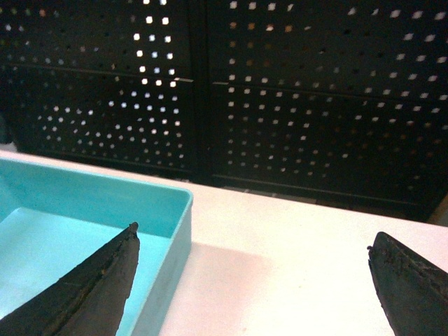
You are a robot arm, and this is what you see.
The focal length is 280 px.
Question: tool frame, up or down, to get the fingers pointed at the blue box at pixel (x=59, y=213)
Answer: Down

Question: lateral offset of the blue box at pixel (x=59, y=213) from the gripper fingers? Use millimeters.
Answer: 282 mm to the left

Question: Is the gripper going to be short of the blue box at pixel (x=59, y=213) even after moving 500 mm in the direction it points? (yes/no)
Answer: No

